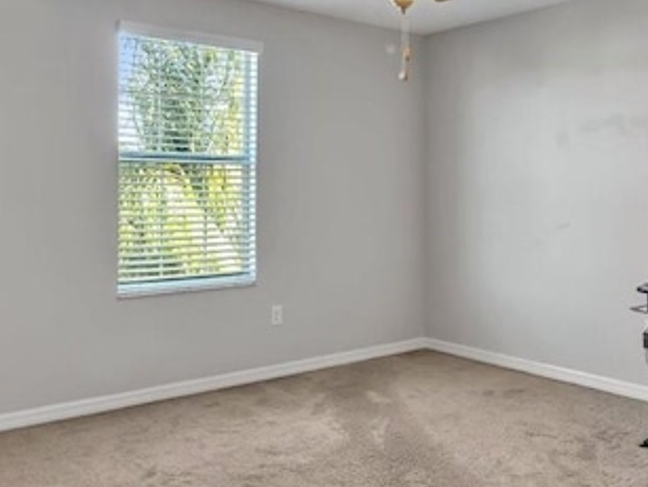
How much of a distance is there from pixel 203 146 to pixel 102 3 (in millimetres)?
1012

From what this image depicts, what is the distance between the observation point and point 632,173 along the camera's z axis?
441 centimetres

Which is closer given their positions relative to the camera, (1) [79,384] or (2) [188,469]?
(2) [188,469]

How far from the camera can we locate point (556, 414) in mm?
4131

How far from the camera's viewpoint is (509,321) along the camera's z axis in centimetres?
522

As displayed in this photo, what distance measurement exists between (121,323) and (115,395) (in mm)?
406

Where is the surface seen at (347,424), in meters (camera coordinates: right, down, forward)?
(0.13, 0.96, 4.03)

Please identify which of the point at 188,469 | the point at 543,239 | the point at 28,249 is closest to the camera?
the point at 188,469

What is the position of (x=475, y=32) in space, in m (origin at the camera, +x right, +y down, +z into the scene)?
(1.12, -1.55, 5.35)

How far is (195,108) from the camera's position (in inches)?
183

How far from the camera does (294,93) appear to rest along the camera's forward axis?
5049 millimetres

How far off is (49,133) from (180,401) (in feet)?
5.59

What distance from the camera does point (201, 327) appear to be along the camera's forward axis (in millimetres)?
4741

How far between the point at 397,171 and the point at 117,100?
222cm

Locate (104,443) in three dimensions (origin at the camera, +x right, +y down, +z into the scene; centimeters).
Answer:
(-107, 97, 379)

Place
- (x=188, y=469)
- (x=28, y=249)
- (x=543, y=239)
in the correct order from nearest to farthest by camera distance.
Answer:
1. (x=188, y=469)
2. (x=28, y=249)
3. (x=543, y=239)

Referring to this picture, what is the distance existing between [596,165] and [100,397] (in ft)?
10.8

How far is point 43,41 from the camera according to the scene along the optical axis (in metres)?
4.07

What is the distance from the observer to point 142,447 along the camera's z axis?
3.72 metres

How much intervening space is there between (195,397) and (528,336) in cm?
225

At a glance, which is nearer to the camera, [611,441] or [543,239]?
[611,441]

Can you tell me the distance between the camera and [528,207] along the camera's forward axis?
5053 millimetres

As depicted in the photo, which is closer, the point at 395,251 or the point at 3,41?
the point at 3,41
